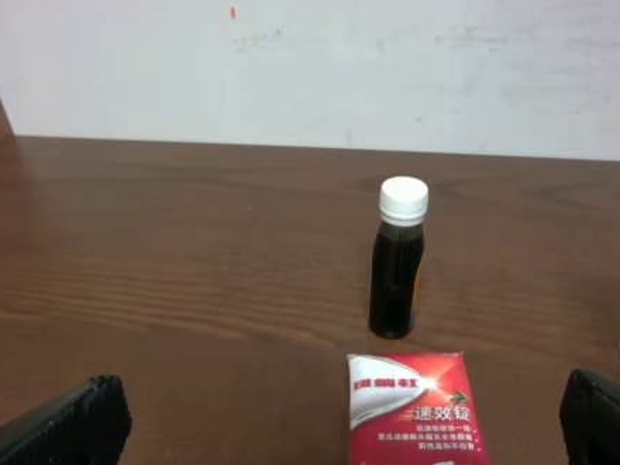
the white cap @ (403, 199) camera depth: 27.3 centimetres.
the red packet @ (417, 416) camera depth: 23.3 centimetres.
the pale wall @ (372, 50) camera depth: 53.6 centimetres.
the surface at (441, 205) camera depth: 48.3 centimetres.
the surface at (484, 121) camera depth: 55.8 centimetres.
